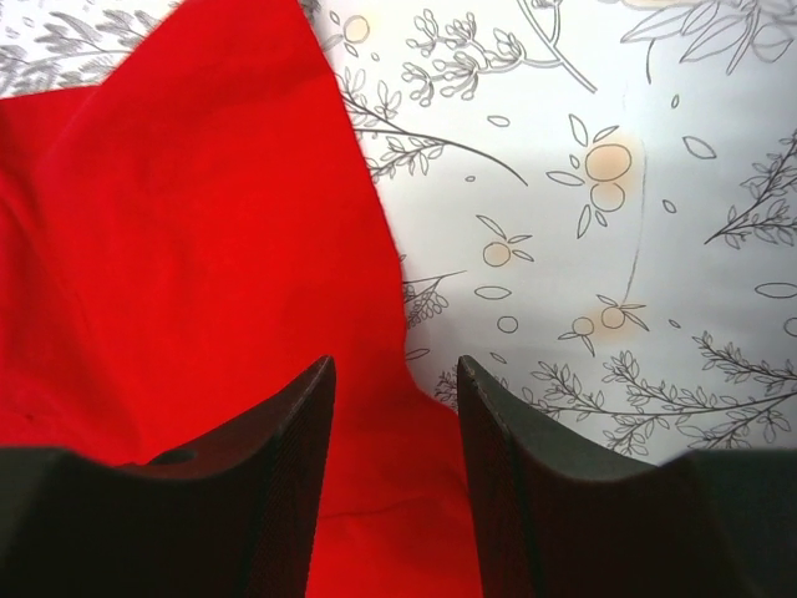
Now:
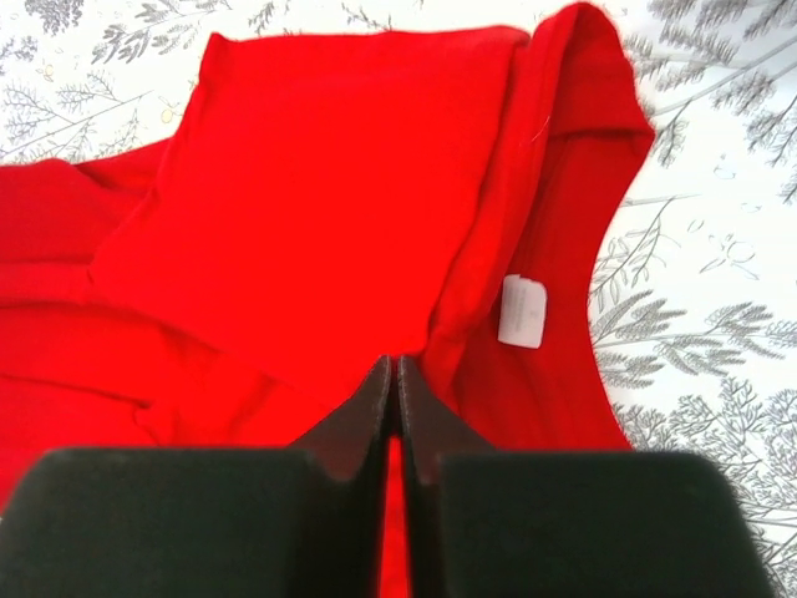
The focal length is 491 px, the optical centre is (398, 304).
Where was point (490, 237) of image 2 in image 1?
out of view
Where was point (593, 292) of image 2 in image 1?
out of view
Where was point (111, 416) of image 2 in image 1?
out of view
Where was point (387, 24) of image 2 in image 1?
out of view
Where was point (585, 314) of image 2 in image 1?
out of view
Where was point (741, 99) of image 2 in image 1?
out of view
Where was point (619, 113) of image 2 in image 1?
out of view
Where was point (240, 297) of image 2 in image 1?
out of view
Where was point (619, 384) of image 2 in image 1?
out of view
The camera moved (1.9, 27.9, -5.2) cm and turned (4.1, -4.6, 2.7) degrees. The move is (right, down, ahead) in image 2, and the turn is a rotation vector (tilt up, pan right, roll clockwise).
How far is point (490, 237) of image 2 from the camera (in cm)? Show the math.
In image 1: out of view, so can't triangulate
Estimated depth ≈ 18.2 cm
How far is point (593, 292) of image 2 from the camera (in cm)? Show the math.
In image 1: out of view, so can't triangulate
Estimated depth ≈ 19.4 cm
